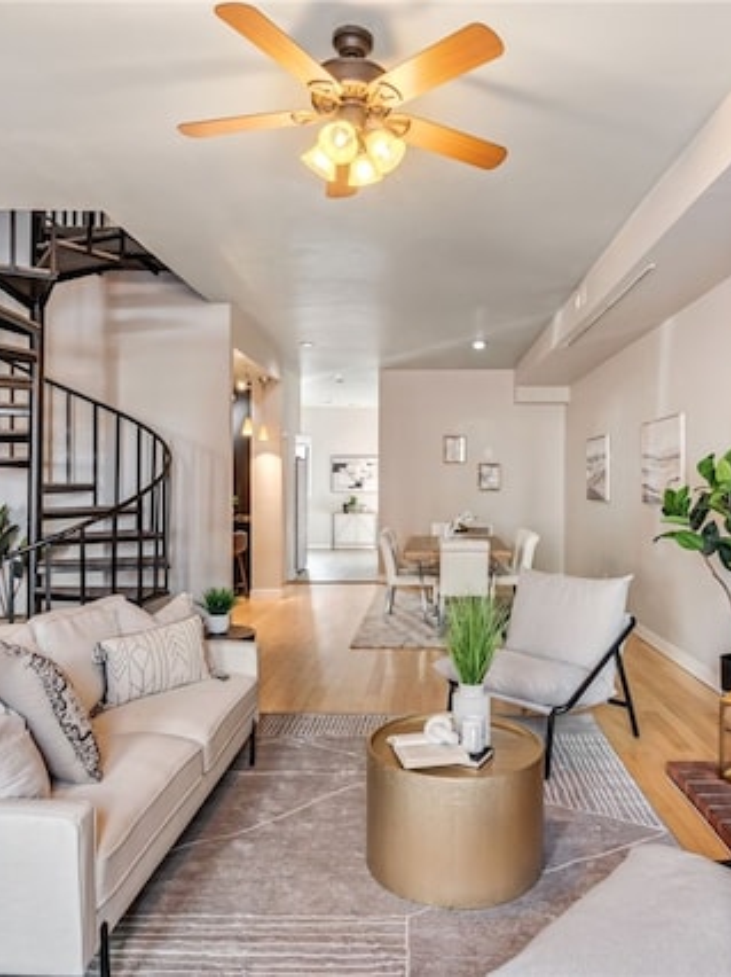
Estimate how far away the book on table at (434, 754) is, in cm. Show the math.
Edges: (394, 754), (493, 749)
Physical size ≈ 32.4 cm
Size in the image = √((493 − 394)² + (754 − 749)²) = 99 px
Focal length ≈ 730 px
Distance = focal length × physical size ÷ size in the image = 730 × 32.4 ÷ 99 = 238.9 cm
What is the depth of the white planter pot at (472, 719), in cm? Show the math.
Edges: (470, 685), (471, 753)
Physical size ≈ 23.3 cm
Size in the image = √((471 − 470)² + (753 − 685)²) = 68 px
Distance = focal length × physical size ÷ size in the image = 730 × 23.3 ÷ 68 = 250.1 cm
